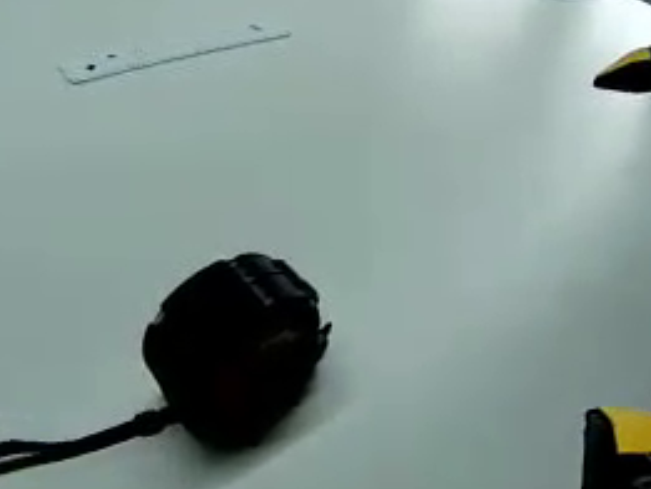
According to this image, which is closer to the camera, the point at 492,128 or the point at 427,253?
the point at 427,253

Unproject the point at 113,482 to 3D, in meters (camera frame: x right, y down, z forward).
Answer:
(-0.104, 0.123, 0.230)

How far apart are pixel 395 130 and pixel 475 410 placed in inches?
11.83

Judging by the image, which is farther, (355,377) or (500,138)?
(500,138)

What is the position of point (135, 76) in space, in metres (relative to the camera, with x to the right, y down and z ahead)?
(-0.202, -0.175, 0.511)

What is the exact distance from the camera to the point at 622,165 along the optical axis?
535 mm

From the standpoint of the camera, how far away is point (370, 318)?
13.22 inches

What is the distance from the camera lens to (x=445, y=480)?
261 millimetres

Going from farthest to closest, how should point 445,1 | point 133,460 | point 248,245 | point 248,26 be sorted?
point 445,1 > point 248,26 > point 248,245 > point 133,460

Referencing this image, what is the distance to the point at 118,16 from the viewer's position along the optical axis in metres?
0.62

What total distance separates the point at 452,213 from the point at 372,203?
0.223 ft

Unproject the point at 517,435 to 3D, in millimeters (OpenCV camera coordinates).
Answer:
(113, 116, 284)

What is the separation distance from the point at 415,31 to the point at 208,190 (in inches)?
19.34

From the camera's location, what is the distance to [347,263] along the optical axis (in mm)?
367

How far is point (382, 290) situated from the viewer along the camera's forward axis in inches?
13.95

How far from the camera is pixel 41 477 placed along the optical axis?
22.0 cm

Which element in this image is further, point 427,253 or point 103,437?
point 427,253

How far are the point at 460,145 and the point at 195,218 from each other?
0.901ft

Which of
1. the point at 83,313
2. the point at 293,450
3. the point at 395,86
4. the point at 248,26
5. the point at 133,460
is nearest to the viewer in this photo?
the point at 133,460

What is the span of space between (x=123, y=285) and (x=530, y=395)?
266 millimetres

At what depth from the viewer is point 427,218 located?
416mm

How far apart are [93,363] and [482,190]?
0.34 meters

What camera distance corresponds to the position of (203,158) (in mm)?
426
